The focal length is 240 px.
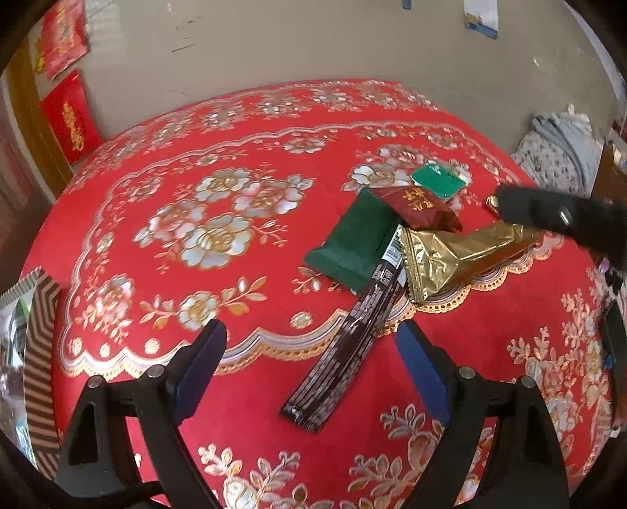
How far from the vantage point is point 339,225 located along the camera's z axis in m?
0.169

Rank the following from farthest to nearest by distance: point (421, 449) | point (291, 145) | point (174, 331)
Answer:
1. point (291, 145)
2. point (174, 331)
3. point (421, 449)

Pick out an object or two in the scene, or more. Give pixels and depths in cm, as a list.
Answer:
- long dark wrapper (345, 341): 11.5 cm

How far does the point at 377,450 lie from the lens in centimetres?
9.3

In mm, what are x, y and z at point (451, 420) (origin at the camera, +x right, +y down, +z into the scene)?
(40, 46, 48)

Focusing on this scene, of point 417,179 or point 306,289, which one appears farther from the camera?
point 417,179

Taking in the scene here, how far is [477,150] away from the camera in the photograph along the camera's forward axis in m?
0.268

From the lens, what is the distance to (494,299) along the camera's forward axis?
0.456ft

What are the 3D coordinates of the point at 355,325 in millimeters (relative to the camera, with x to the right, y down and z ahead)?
(23, 34, 119)

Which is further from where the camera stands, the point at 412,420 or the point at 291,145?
the point at 291,145

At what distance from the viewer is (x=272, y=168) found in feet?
0.762

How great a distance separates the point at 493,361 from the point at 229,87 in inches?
25.85

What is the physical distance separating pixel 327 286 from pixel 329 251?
23 millimetres

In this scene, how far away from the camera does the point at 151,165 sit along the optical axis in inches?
10.42

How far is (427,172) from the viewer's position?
0.198 metres

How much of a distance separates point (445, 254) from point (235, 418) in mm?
157

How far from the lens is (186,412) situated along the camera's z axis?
0.062 metres

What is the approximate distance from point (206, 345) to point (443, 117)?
484 millimetres
